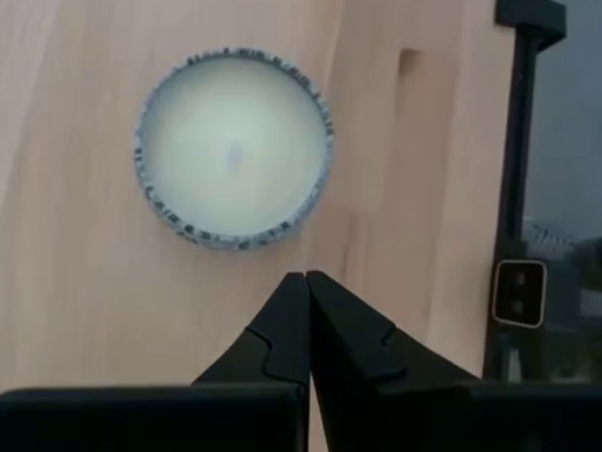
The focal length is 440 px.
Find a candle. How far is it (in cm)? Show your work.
Position in the image: (233, 136)
Opposite edges: (203, 243), (262, 52)
Apparent size = √((262 − 203)² + (243 − 52)²) = 200 px
Real size ≈ 6.2 cm
Distance from the camera = focal length × real size / apparent size = 440 × 6.2 / 200 = 13.6 cm
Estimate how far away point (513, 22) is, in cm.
35.1
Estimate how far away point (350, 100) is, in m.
0.334
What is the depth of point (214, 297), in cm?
16.3
